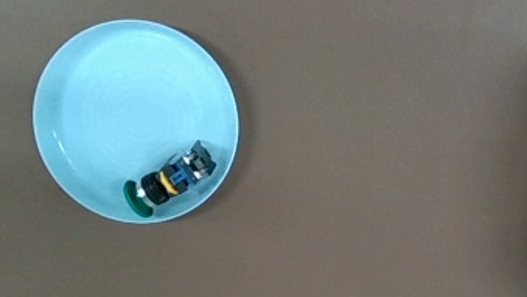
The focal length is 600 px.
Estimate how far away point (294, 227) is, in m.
0.567
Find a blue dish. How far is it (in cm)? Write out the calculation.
Position in the image: (101, 94)
Edges: (33, 122), (238, 122)
Apparent span = 238 - 33 = 205 px
Real span ≈ 18.6 cm
Distance = focal length * real span / apparent span = 600 * 18.6 / 205 = 54.4 cm
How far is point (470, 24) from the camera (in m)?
0.530
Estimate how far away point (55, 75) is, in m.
0.537
